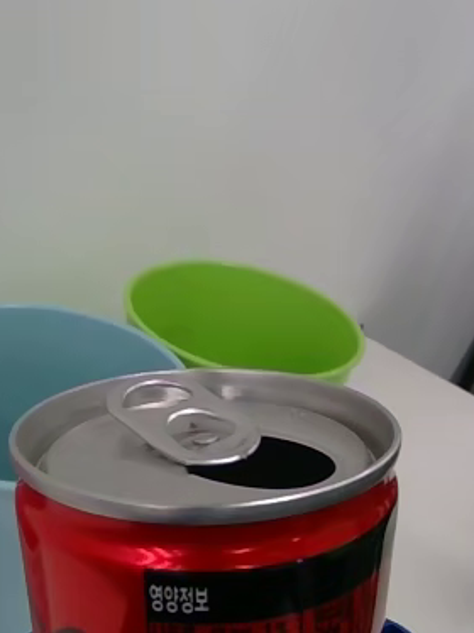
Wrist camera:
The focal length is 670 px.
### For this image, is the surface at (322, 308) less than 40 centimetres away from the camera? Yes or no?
No.

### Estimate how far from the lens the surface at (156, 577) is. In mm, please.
83 millimetres.

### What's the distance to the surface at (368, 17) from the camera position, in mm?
691 millimetres.

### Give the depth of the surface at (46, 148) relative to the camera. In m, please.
0.477 metres.

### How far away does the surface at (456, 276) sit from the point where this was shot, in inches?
48.3 inches.

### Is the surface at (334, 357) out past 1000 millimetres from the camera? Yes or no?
No.

